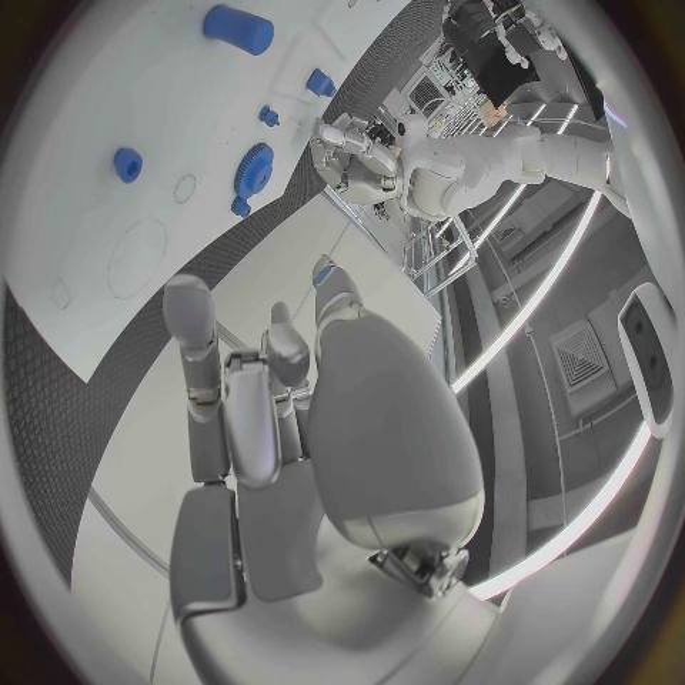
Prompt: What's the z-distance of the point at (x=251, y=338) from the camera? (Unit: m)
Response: 1.06

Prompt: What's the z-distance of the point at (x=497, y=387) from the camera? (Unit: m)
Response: 1.77

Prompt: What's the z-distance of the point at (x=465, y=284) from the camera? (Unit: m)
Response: 2.77

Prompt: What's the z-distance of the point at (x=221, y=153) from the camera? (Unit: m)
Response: 0.13

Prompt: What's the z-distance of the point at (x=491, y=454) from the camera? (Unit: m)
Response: 1.61

